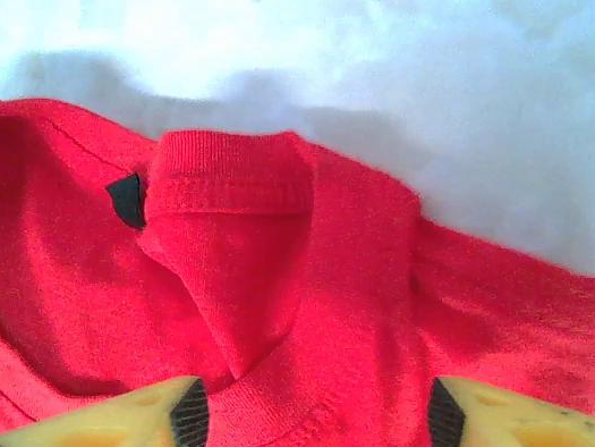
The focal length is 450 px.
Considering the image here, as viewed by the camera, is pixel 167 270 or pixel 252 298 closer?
pixel 252 298

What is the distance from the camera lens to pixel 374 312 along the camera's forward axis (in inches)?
4.60

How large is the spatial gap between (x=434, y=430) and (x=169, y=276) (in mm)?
93

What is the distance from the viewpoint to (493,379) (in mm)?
109

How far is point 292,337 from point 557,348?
67 millimetres

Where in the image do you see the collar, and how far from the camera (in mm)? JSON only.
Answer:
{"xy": [231, 187], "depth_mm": 126}

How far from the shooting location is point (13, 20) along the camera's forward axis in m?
0.217

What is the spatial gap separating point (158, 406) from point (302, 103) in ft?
0.333

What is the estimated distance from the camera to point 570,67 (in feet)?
0.357

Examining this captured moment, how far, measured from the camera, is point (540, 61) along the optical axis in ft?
0.367

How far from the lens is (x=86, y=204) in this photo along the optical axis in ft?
0.537

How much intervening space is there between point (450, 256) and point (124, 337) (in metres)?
0.103

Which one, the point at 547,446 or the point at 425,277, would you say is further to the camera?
the point at 425,277

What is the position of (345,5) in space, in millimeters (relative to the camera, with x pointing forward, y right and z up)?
(137, 15, 67)

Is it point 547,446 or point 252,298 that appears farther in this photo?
point 252,298

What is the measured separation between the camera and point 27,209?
16.6 centimetres

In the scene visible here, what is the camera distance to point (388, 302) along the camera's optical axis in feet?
0.384

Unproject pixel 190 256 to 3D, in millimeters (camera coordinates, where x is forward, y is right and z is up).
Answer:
(124, -29, -9)
